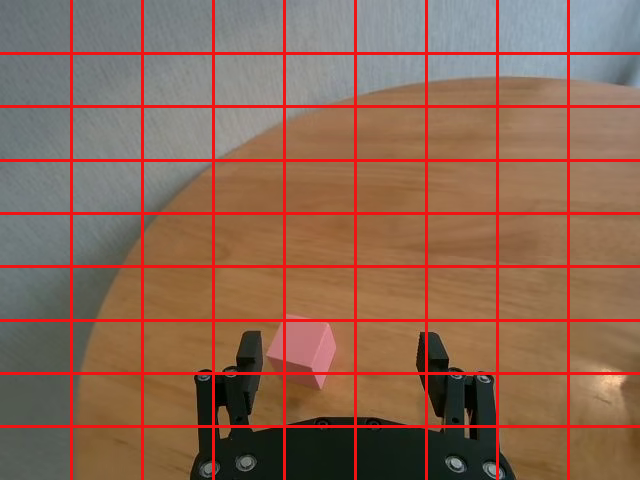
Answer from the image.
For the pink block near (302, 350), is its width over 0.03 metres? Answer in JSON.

{"result": true}

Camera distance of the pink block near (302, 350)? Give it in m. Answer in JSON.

{"result_m": 0.229}

